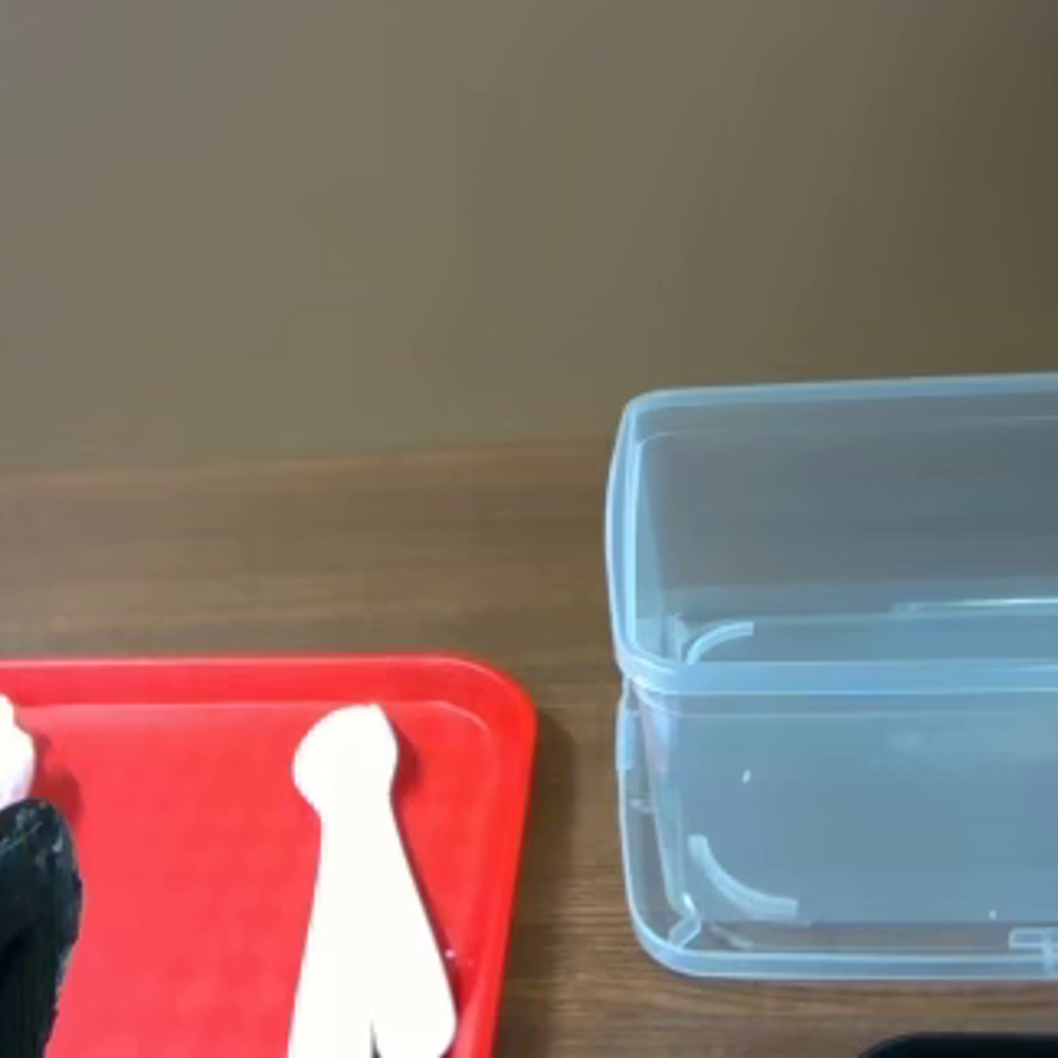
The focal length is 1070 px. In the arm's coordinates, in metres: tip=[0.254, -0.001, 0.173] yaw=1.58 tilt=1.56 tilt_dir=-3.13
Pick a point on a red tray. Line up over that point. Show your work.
Red tray: pixel (142, 833)
Spot straight below the gripper: below the image
Gap right in the image ≈ -0.162 m
Gap up in the image ≈ 0.197 m
Image right, in the arm's axes = (cos(yaw), sin(yaw)) = (cos(1.58), sin(1.58)) = (-0.009, 1.000)
Image up, in the arm's axes = (-sin(yaw), cos(yaw)) = (-1.000, -0.009)
Move = gap right × image right + gap up × image up = -0.162 × (-0.009, 1.000) + 0.197 × (-1.000, -0.009) = (-0.196, -0.164) m
New position = tip + move = (0.254, -0.001) + (-0.196, -0.164) = (0.058, -0.165) m
Length of the move = √((-0.196)² + (-0.164)²) = 0.256 m
Lined up before moving (within 0.02 m)? 0.256 ≥ 0.02, so no
